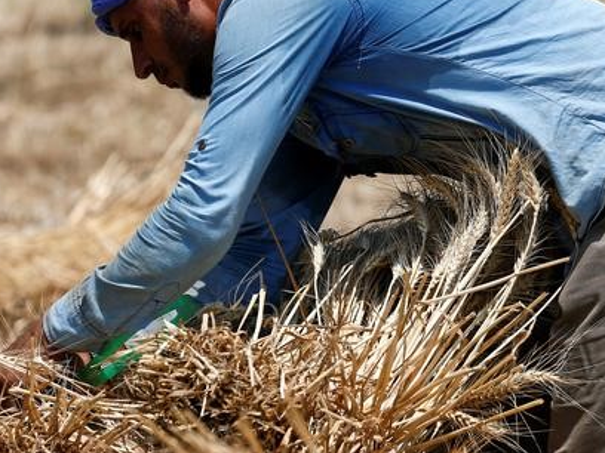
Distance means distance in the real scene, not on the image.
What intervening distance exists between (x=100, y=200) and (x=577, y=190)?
459 cm

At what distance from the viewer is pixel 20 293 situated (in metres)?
9.14

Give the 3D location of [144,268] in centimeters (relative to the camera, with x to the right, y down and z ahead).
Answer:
(-26, 7, 521)

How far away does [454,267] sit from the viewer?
5669mm

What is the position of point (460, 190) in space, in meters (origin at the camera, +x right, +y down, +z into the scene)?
(0.29, -0.07, 5.90)

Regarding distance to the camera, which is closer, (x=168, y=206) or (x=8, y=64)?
(x=168, y=206)

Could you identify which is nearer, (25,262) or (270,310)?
(270,310)

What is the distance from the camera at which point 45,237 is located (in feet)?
31.6

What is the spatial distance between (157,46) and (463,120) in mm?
571

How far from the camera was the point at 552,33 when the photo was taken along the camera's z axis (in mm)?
5689

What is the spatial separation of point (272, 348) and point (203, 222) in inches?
13.7

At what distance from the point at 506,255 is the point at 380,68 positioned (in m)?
0.45

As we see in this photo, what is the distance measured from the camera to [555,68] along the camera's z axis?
561cm

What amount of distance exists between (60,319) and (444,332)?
0.66m

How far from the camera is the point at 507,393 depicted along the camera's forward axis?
18.3ft

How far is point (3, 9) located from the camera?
59.7 ft

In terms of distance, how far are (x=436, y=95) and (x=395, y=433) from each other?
2.22 ft

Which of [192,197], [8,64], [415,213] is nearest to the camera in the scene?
[192,197]

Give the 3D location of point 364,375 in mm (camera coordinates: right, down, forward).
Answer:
(103, 250, 5369)

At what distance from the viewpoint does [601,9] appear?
5.89 meters

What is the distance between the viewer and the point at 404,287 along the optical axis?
5.63 metres

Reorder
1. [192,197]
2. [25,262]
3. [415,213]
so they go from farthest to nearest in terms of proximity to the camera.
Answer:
[25,262] → [415,213] → [192,197]

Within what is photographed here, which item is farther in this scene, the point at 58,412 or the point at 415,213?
the point at 415,213
